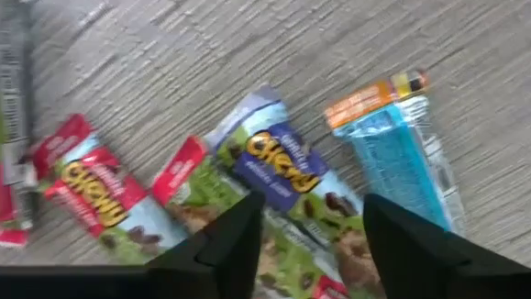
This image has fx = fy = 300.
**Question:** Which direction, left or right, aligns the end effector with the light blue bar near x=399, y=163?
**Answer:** Pretty sure it's right.

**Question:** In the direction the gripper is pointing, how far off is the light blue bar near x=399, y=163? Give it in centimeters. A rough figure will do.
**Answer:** 2 cm or so.

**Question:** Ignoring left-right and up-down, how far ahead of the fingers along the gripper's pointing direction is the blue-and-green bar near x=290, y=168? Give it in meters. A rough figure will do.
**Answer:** 0.02 m in the pointing direction.

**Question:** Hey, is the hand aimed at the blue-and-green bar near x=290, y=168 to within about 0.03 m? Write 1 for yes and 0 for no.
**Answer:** 1

